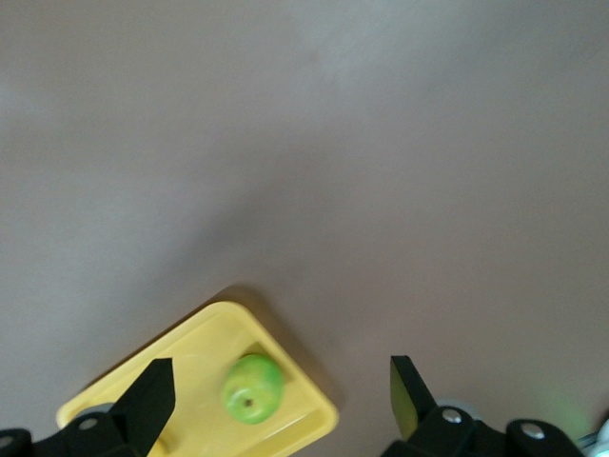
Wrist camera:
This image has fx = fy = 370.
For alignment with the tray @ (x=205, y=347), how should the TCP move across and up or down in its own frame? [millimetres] left by 130 millimetres, then down by 147 millimetres
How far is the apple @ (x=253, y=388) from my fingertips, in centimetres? 34.1 centimetres
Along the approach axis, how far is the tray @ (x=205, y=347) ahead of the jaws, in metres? 0.342 metres
